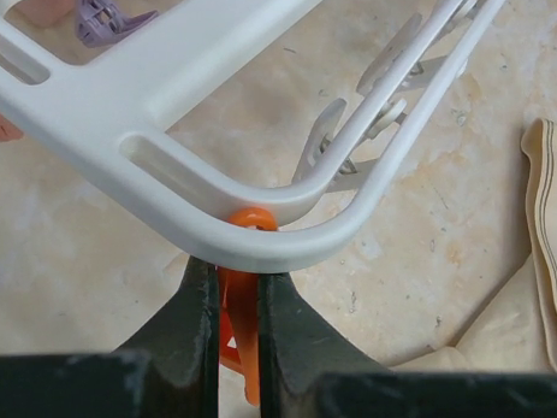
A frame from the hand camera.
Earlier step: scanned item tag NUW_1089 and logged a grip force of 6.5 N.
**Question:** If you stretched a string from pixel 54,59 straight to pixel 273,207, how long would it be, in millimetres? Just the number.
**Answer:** 64

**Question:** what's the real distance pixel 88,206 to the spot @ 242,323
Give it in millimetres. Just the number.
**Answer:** 144

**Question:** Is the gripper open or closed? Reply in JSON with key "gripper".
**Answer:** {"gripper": "closed"}

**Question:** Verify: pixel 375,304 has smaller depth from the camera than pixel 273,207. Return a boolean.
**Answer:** False

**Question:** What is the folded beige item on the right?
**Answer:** A piece of fabric with dark stripes

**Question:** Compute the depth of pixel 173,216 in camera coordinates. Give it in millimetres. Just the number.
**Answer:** 110

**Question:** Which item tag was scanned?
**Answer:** The scanned item tag was NUW_1089.

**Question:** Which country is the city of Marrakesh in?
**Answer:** Marrakesh is in Morocco.

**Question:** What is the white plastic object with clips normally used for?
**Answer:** Hanging up clothes

